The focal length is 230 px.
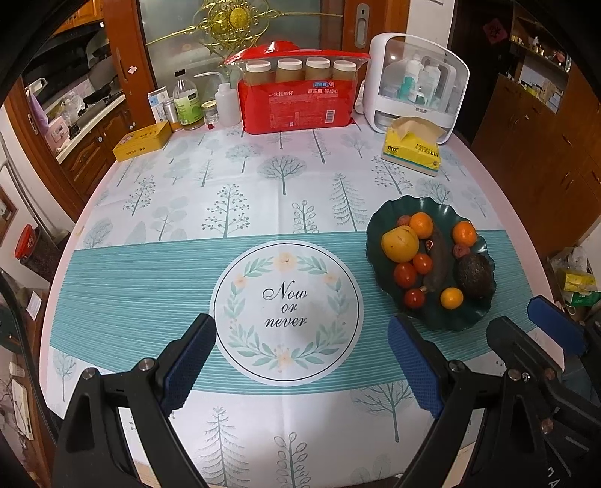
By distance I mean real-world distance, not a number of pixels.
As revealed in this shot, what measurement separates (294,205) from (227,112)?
15.15 inches

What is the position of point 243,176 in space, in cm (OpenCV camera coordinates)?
(-10.9, -15.3, 42.7)

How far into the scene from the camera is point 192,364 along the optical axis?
0.268 feet

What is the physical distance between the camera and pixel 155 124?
0.567 m

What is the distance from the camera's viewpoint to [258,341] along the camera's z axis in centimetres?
26.7

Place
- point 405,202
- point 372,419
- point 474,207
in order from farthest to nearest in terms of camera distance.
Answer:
point 474,207 > point 405,202 > point 372,419

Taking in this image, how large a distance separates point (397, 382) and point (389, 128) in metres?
0.506

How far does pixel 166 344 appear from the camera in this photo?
0.845 ft

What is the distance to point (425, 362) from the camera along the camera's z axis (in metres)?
0.072

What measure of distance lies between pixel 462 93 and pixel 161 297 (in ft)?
2.565

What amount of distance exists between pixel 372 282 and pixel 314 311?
91mm

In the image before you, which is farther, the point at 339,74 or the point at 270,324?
the point at 339,74

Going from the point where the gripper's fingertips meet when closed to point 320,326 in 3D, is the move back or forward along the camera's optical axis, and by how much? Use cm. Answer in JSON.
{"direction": "forward", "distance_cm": 14.7}

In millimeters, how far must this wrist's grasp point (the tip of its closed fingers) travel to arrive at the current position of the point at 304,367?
155

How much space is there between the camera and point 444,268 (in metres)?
0.279

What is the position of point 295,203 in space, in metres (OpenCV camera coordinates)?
(-0.006, -0.087, 0.386)

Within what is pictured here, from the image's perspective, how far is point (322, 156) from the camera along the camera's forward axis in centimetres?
46.2

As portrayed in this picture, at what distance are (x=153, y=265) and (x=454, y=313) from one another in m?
0.461

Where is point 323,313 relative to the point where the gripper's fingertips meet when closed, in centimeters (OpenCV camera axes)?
(3.2, 4.0, 15.6)

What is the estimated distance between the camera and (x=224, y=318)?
281mm

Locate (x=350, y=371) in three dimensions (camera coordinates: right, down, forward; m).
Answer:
(0.061, 0.140, 0.246)

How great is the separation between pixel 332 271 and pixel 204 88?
1.988 ft

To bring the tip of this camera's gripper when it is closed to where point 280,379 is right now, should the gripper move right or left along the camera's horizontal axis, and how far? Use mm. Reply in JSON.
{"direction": "left", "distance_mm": 22}

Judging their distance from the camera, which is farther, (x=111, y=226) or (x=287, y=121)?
(x=287, y=121)

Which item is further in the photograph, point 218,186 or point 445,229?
point 218,186

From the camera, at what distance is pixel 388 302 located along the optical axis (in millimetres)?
292

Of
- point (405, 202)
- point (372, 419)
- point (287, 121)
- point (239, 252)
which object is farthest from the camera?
point (287, 121)
